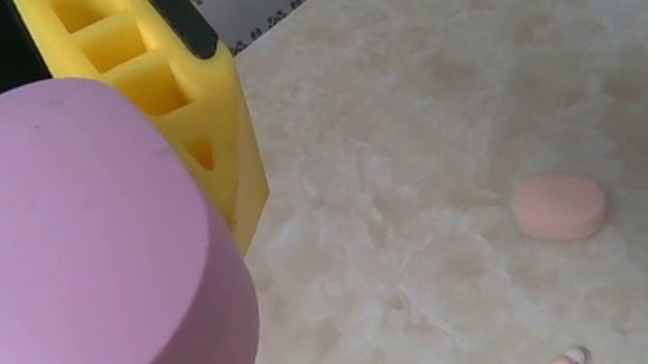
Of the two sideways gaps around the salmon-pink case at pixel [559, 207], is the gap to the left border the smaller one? No
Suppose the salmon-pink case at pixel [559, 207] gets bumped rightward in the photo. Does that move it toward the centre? No
